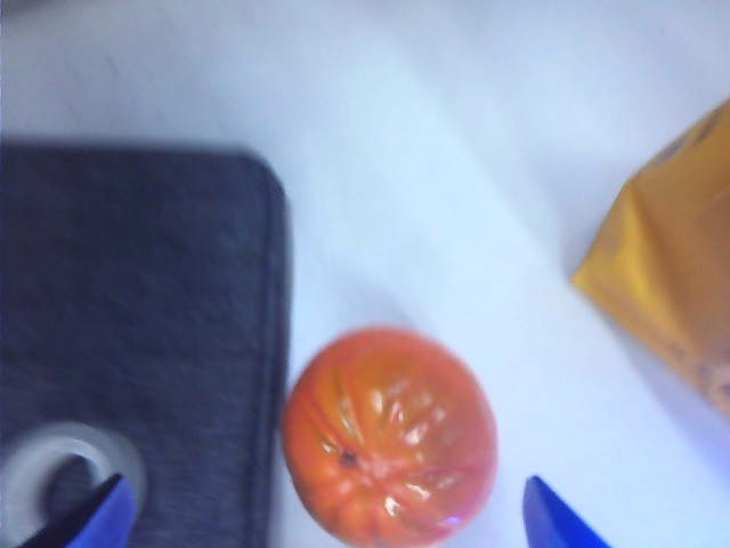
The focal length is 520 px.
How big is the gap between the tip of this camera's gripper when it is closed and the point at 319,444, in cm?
7.0

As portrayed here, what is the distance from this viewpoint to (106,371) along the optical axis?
0.205 meters

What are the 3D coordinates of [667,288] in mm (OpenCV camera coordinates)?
(107, 5, 190)

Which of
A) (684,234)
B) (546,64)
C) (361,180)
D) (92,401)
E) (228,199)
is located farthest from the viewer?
(546,64)

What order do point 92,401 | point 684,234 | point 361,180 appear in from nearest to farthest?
point 684,234
point 92,401
point 361,180

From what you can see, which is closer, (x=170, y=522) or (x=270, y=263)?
(x=170, y=522)

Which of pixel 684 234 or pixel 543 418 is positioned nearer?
pixel 684 234

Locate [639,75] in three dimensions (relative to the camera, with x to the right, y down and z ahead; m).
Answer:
(0.151, -0.114, 0.297)

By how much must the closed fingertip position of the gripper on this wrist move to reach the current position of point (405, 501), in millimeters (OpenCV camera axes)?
(19, 32, 66)

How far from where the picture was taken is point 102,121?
10.31 inches

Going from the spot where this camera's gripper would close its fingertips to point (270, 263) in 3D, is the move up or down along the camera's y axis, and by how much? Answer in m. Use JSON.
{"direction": "up", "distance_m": 0.043}

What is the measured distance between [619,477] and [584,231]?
117 mm

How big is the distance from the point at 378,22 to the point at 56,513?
0.913ft

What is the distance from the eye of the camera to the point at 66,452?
0.602ft

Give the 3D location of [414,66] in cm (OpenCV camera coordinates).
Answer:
(2.2, -11.6, 28.8)

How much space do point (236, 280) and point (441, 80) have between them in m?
0.160

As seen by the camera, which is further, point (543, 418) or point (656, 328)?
point (543, 418)

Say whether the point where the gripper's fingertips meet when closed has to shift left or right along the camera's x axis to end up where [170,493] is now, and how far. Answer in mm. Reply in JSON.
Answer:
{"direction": "left", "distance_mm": 67}

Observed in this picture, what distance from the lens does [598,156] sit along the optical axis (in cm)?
27.8

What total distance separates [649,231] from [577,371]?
79 millimetres

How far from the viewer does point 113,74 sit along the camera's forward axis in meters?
0.271

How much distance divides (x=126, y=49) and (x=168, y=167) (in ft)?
0.298

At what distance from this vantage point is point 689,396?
0.243 m

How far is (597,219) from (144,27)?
0.857 feet

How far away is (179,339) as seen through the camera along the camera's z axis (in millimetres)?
211

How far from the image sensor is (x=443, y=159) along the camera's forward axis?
27.1cm

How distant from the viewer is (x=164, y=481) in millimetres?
195
